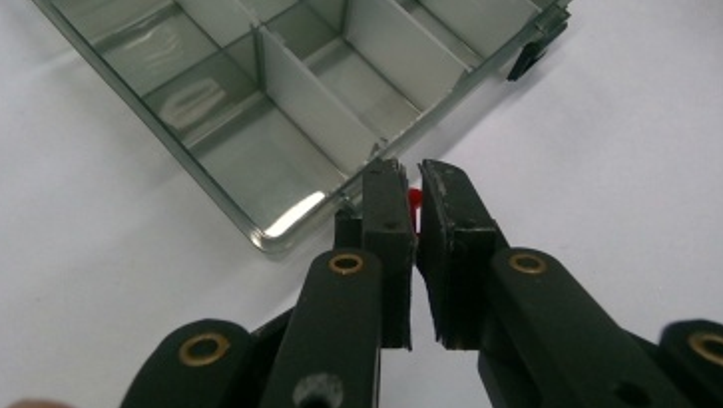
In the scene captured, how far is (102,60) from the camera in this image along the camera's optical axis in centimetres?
14.0

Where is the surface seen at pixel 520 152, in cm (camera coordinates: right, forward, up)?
(7.6, 20.4, 2.5)

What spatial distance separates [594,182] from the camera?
0.206 meters

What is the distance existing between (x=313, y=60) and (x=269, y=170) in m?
0.059

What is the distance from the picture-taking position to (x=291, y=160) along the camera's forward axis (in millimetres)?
182

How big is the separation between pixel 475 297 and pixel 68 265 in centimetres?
14.8

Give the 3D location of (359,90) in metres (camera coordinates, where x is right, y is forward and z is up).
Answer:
(-0.001, 0.199, 0.053)

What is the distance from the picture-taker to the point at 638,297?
19.0 centimetres

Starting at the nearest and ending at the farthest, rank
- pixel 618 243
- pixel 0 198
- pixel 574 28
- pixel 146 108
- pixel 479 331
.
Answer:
pixel 479 331 < pixel 146 108 < pixel 0 198 < pixel 618 243 < pixel 574 28

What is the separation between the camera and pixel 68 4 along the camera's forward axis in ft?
0.608

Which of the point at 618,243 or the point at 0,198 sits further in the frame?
the point at 618,243

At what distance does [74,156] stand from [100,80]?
0.116 feet

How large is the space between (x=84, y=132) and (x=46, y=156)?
0.053ft

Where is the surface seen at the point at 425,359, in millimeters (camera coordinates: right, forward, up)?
(24, 167, -59)

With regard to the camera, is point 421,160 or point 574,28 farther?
point 574,28

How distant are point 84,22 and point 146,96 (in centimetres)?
8.3

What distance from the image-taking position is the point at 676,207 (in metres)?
0.208

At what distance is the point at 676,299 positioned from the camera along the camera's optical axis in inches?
7.58

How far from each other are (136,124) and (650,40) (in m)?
0.275

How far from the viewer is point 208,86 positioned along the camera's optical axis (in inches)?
6.26

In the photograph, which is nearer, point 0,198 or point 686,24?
point 0,198

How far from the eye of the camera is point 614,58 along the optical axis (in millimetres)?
234

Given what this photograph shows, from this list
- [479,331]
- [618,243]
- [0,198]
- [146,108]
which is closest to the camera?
[479,331]
